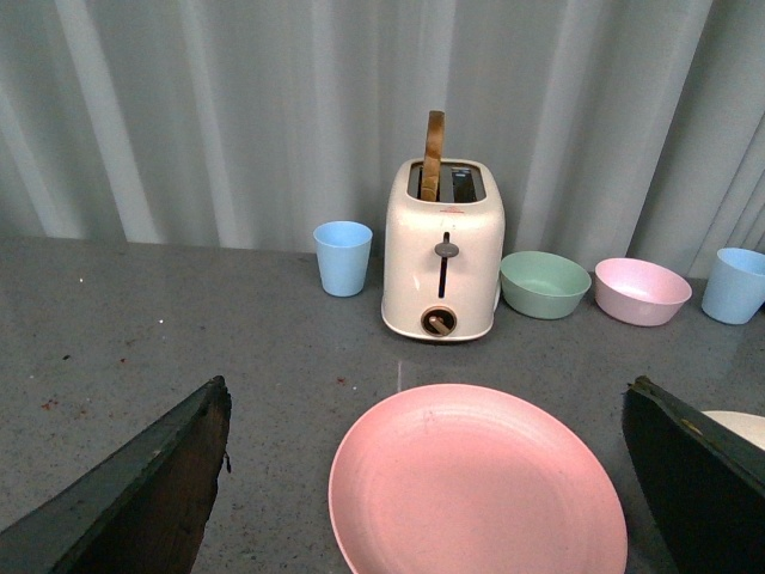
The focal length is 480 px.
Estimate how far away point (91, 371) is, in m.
0.516
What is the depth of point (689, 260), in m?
0.708
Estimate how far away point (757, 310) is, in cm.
63.0
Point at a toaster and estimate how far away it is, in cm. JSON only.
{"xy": [442, 242], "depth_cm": 49.1}
